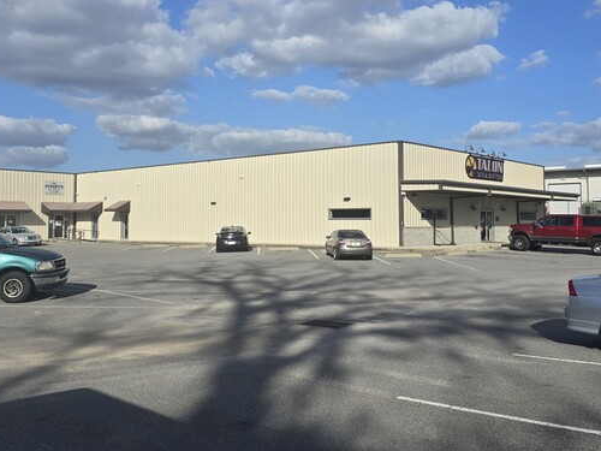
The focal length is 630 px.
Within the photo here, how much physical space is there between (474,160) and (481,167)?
1.09m

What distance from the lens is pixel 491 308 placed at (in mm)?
13457

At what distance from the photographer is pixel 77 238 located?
55735 millimetres

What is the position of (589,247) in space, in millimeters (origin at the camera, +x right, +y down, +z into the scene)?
(14195, 1051, 31028)

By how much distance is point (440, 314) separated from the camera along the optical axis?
12.8 m

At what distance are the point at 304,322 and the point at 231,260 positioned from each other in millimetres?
17520

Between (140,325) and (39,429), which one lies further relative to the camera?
(140,325)

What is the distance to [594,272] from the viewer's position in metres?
20.8

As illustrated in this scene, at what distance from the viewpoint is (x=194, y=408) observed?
251 inches

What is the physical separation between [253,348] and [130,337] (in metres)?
2.40

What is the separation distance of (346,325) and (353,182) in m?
25.8

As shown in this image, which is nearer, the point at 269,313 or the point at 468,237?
the point at 269,313

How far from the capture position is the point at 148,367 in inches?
326

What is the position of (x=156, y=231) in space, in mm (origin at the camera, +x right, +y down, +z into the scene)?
(-11131, 445, 49106)

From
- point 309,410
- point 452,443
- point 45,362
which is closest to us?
point 452,443

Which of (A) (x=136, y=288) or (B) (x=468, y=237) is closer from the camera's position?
(A) (x=136, y=288)

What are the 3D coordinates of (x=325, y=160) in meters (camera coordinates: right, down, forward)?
(1.51, -3.97, 38.39)

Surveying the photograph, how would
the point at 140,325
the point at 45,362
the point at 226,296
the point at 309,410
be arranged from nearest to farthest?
the point at 309,410 < the point at 45,362 < the point at 140,325 < the point at 226,296

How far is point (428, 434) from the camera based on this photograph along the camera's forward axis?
5.53 meters

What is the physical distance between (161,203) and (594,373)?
43.4 m

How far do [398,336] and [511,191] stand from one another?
3111cm

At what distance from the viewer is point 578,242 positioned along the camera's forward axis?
3086 cm

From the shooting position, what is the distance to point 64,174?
56.5 metres
